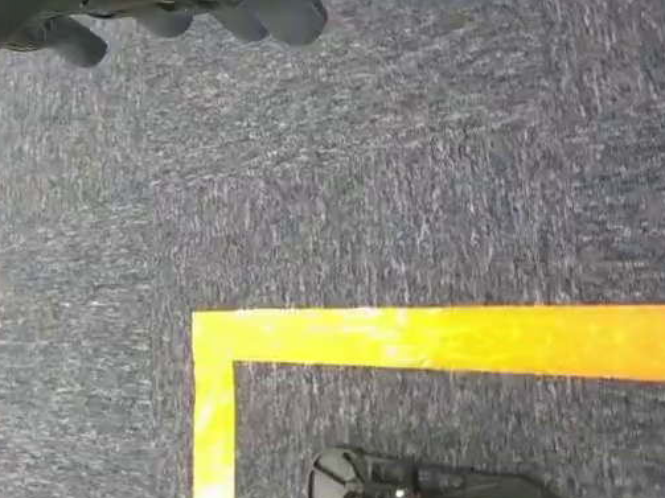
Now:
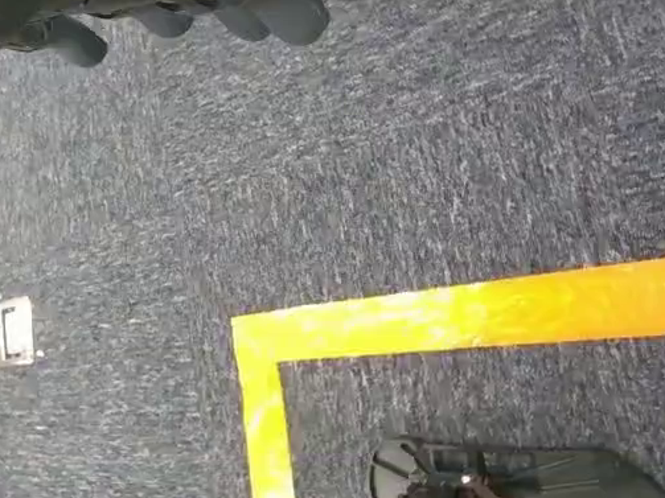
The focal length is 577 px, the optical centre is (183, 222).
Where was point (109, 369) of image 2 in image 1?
[65, 348]
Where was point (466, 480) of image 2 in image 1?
[400, 493]
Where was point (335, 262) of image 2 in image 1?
[300, 270]
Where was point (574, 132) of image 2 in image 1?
[543, 176]
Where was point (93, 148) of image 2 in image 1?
[73, 126]
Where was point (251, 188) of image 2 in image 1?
[228, 187]
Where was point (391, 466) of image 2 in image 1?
[331, 473]
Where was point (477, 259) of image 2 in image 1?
[437, 285]
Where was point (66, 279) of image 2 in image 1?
[32, 253]
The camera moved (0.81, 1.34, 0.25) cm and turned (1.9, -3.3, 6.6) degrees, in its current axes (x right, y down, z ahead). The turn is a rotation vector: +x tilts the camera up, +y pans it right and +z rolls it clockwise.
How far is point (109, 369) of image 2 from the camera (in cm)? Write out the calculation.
Same point in image 1: (65, 348)
Lens distortion: small
Corrected for the turn = (65, 348) rotated by (-1.9, 3.3, -6.6) degrees = (115, 378)
Shift in y = 378 - 369 = 9 px, too small to triangulate
Depth by eye: about 81.8 cm
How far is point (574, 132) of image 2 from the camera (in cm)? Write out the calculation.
Same point in image 1: (543, 176)
Lens distortion: small
Corrected for the turn = (543, 176) rotated by (-1.9, 3.3, -6.6) degrees = (583, 149)
Shift in y = 149 - 132 = 17 px
Pixels from centre = 149 - 222 = -73 px
Depth = (focal length * move down - pixels from centre * move ahead) / shift = (577 * 1.34 - (-73) * 0.25) / 17 = (773.18 - (-18.25)) / 17 = 791.43 / 17 = 46.6 cm
